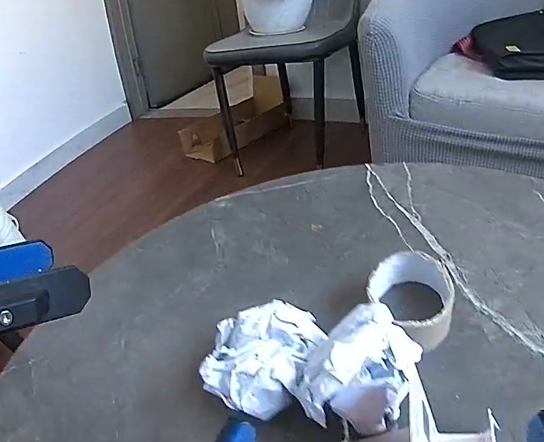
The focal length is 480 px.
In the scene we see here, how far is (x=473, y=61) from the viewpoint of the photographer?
1109 millimetres

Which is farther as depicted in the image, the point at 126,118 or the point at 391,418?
the point at 126,118

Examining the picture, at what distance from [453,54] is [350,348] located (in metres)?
1.224

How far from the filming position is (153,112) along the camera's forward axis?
2.391 meters

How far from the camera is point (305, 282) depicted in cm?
26.8

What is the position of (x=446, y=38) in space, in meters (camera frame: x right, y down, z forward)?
(0.437, -0.504, 1.161)

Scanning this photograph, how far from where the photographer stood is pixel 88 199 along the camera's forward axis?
170.5 cm

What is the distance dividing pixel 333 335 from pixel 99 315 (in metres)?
0.175

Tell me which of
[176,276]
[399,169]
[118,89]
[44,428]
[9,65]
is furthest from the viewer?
[118,89]

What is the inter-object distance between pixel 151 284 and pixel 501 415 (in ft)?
0.710

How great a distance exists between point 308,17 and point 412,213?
1295 millimetres

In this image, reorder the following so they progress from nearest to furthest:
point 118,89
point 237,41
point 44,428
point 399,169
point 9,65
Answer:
point 44,428
point 399,169
point 237,41
point 9,65
point 118,89

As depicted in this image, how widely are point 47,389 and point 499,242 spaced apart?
279mm

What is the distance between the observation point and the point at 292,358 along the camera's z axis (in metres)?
0.179

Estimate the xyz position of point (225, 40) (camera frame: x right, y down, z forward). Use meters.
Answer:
(-0.166, -0.560, 1.426)

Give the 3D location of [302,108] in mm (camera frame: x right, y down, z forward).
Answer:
(106, -436, 1830)

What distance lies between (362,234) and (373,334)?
0.143 meters

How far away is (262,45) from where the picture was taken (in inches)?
50.41

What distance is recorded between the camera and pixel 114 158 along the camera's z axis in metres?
1.996

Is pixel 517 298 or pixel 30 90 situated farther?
pixel 30 90

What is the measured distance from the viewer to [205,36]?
8.540ft

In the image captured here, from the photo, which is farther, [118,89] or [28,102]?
[118,89]

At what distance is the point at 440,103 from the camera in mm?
936
